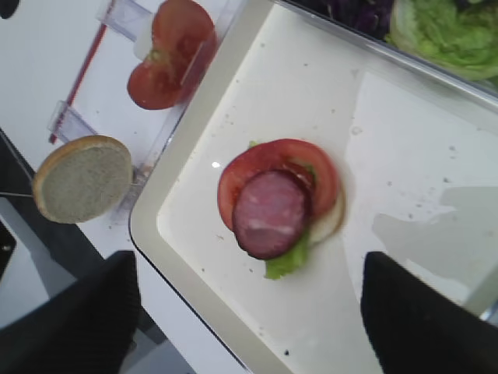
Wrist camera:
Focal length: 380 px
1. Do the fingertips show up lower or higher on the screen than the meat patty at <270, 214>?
Lower
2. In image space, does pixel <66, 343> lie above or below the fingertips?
Below
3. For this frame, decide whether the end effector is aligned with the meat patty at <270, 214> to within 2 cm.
No
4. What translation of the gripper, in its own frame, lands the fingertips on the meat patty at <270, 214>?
Right: 1.3 cm; down: 4.0 cm; forward: 12.1 cm
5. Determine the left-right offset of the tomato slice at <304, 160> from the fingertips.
Right: 3.7 cm
